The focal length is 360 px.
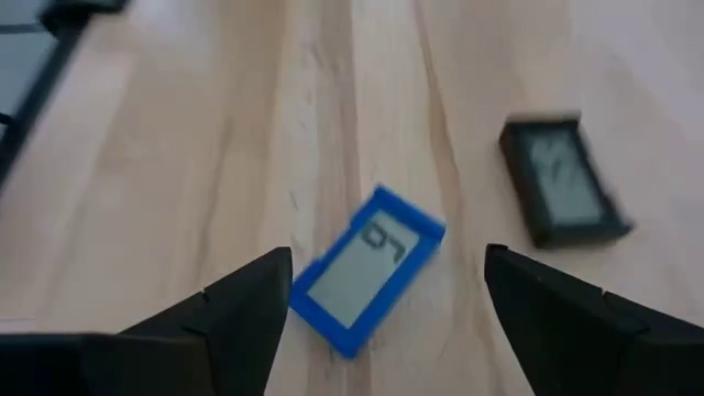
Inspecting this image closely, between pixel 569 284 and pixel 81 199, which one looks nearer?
pixel 569 284

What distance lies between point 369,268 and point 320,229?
33 mm

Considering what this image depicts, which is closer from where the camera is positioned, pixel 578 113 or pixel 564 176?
pixel 564 176

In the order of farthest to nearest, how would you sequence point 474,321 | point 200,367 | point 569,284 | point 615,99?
point 615,99, point 474,321, point 569,284, point 200,367

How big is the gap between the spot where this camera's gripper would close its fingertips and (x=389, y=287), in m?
0.030

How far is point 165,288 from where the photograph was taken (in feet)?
0.493

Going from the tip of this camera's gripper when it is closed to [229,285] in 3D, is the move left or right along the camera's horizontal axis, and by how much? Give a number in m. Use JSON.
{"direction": "left", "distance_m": 0.037}

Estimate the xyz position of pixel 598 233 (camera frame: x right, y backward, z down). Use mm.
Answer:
(101, -144, 14)

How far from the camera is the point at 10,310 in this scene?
5.86 inches

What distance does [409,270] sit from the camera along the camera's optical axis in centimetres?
13.8

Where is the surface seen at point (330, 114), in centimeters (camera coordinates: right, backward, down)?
(-1.3, -19.4, -4.6)

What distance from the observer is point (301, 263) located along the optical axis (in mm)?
153

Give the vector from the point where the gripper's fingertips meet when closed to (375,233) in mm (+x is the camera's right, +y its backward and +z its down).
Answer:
(-2, -37, -4)

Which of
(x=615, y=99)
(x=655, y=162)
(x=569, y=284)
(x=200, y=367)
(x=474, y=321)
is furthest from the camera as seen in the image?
(x=615, y=99)

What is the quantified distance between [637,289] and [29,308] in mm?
252

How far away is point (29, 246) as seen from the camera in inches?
6.42

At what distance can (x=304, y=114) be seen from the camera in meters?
0.195

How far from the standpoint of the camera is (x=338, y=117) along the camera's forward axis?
193 millimetres

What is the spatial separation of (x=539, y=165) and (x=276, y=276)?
0.130 meters

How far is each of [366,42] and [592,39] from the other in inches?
5.44

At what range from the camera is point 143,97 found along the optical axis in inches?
8.21

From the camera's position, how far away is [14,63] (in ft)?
0.748

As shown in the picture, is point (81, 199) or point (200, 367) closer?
point (200, 367)

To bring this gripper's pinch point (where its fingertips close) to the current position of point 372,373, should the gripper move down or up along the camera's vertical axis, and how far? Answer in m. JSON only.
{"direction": "down", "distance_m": 0.046}

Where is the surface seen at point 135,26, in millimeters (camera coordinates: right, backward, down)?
(-152, -244, -120)

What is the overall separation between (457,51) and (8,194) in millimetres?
257

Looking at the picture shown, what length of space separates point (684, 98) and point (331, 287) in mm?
212
